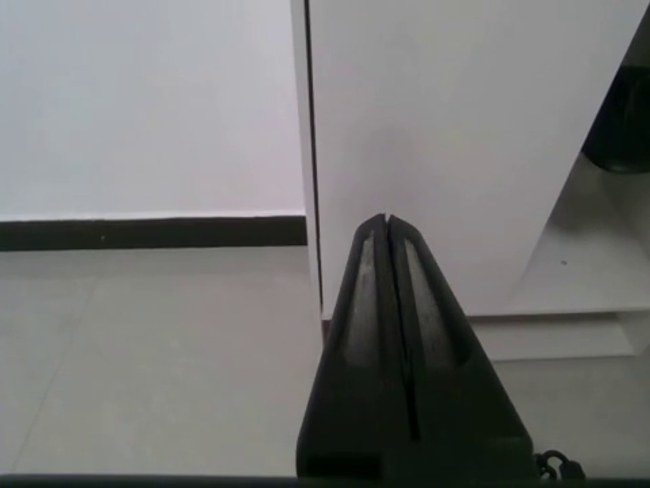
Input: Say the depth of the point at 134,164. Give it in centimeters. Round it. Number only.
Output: 60
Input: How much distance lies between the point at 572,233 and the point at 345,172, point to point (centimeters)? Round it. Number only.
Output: 37
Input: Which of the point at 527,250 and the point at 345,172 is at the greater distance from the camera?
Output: point at 527,250
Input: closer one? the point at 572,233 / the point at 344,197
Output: point at 344,197
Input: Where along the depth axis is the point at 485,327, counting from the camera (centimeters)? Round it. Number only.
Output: 59
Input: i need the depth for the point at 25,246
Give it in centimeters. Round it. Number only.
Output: 68
